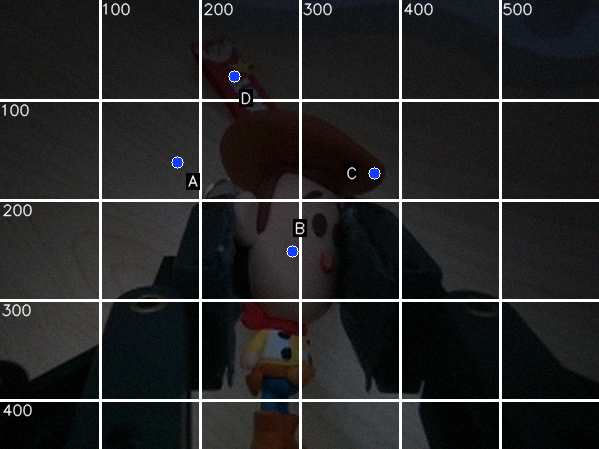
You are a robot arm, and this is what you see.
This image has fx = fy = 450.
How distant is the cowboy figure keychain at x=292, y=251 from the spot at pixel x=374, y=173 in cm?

2.7

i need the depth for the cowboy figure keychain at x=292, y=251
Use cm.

9.2

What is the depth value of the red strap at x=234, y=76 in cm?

19.1

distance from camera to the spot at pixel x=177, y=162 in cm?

17.6

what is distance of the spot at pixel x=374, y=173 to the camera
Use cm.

10.2

